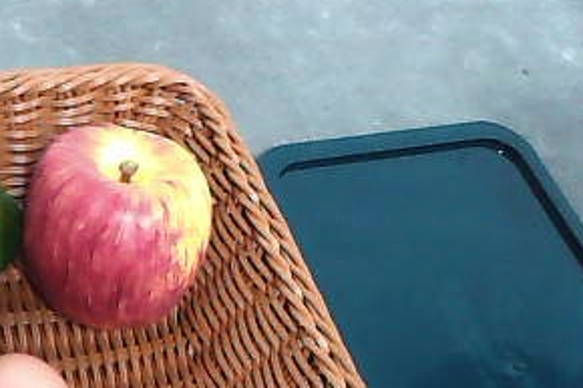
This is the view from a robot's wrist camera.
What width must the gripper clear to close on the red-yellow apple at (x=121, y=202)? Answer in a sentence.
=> The real-world width of the red-yellow apple at (x=121, y=202) is close to 6.7 centimeters.
